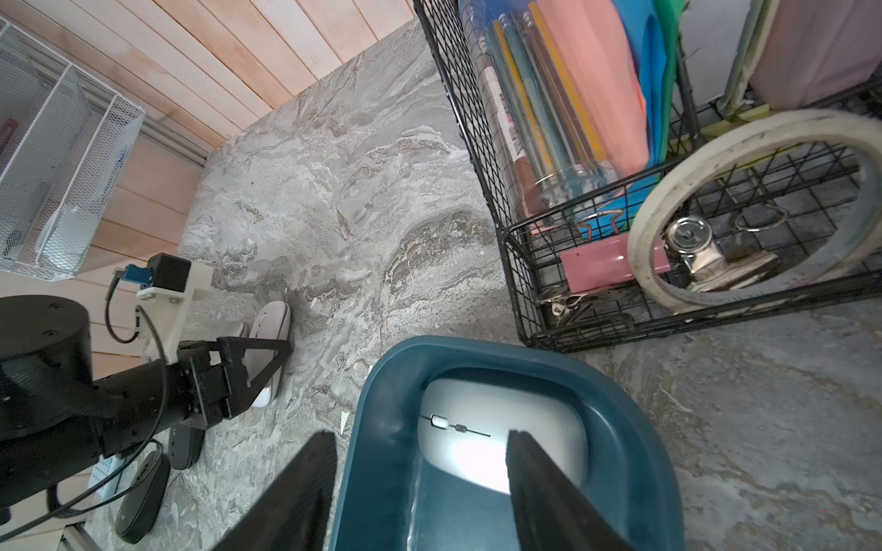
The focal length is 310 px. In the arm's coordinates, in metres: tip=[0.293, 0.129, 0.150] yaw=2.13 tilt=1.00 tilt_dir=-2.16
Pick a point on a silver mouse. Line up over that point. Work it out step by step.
Silver mouse: pixel (549, 429)
Going straight down, the gripper lands at: (538, 430)
Error right in the picture: about 0.012 m
Error up in the picture: about 0.001 m
Picture right, in the arm's axes = (cos(yaw), sin(yaw)) = (cos(2.13), sin(2.13)) = (-0.531, 0.848)
Picture up, in the arm's axes = (-sin(yaw), cos(yaw)) = (-0.848, -0.531)
Move = error right * picture right + error up * picture up = 0.012 * (-0.531, 0.848) + 0.001 * (-0.848, -0.531) = (-0.007, 0.010) m
New position = tip + move = (0.293, 0.129) + (-0.007, 0.010) = (0.286, 0.139) m
Distance to move = sqrt((-0.007)^2 + 0.010^2) = 0.012 m
Already lined up (within 0.02 m)? 0.012 < 0.02, so yes
